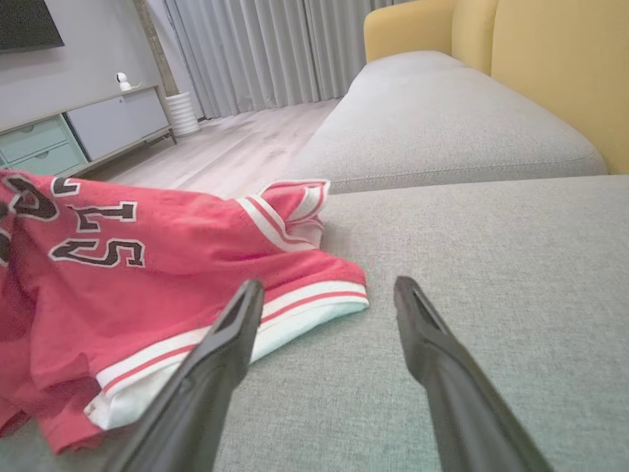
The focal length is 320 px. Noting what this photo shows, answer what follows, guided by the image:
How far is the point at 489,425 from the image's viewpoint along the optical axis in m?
0.06

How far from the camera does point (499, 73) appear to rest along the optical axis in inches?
46.22

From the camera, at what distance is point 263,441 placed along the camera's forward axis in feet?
0.50

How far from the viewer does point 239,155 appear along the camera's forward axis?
221.0 centimetres

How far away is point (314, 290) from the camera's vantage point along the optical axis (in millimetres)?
212

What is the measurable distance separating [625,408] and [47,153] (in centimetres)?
252.0

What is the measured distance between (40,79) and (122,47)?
0.90 m

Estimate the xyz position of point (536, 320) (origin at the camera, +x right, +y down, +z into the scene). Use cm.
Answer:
(12.9, 4.9, 17.8)

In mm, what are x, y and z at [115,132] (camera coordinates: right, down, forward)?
(-1404, -731, 2361)

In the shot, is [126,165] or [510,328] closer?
[510,328]

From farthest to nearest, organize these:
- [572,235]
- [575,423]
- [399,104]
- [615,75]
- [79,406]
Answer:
1. [399,104]
2. [615,75]
3. [572,235]
4. [79,406]
5. [575,423]

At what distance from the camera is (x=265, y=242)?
22.6cm

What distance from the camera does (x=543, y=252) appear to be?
22.9 centimetres

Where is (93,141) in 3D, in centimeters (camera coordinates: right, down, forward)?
(-144.7, -61.8, 218.1)

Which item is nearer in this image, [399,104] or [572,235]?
[572,235]

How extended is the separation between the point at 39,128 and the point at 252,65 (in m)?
2.24

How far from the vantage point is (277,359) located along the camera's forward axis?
0.19 meters

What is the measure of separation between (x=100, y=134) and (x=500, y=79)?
2.37 metres

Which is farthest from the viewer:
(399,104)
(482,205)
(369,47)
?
(369,47)

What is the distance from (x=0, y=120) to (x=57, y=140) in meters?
0.40

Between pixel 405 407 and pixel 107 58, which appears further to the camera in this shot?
pixel 107 58

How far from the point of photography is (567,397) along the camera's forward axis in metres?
0.14

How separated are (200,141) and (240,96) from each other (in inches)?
43.45
